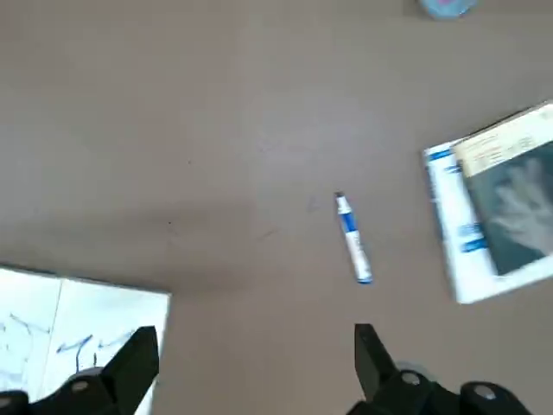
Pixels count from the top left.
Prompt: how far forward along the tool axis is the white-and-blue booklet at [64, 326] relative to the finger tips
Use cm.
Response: approx. 27.2 cm

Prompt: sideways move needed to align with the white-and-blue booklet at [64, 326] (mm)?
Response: 277 mm left

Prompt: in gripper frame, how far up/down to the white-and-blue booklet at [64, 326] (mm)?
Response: 134 mm down

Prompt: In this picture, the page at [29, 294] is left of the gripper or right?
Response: left

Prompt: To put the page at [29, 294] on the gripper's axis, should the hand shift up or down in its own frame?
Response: down

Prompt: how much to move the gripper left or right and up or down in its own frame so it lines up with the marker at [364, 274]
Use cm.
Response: 13.2 cm right; 7.7 cm down

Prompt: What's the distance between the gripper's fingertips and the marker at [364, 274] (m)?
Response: approx. 0.355 m

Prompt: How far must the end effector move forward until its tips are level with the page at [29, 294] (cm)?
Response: approx. 26.6 cm

